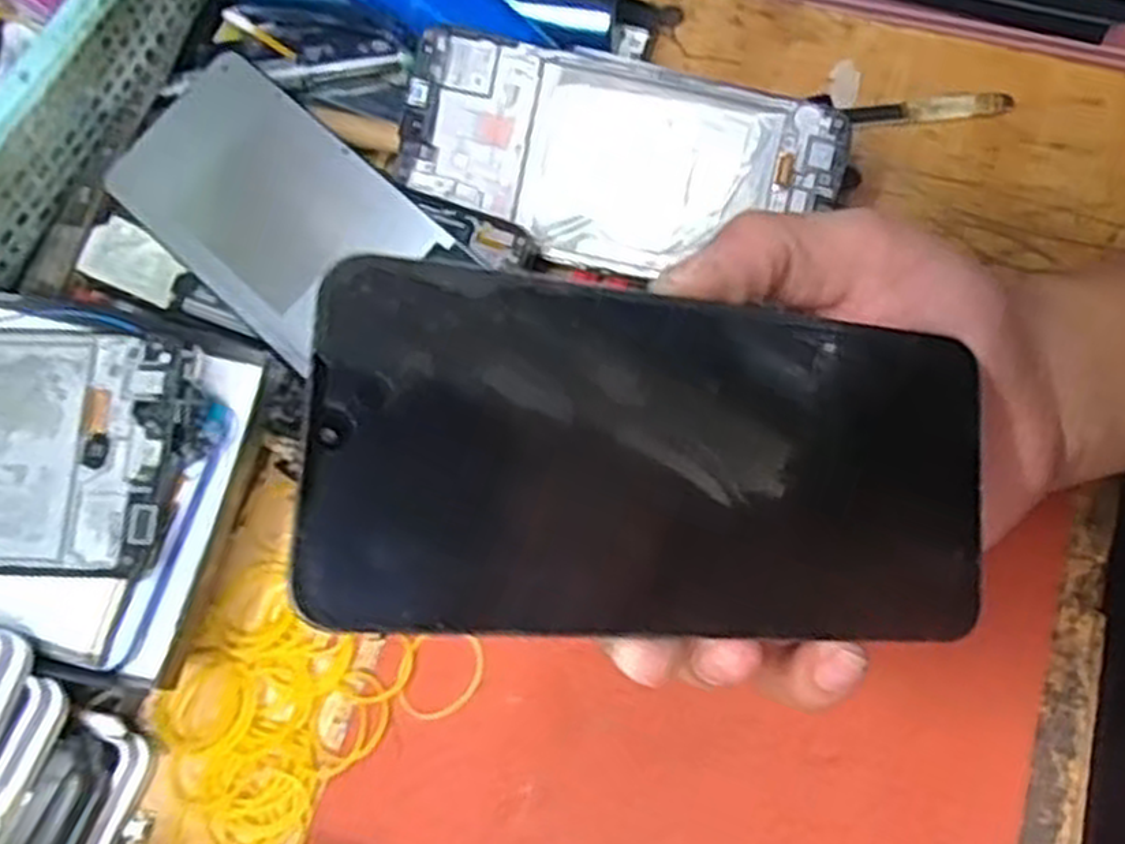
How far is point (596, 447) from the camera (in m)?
0.225
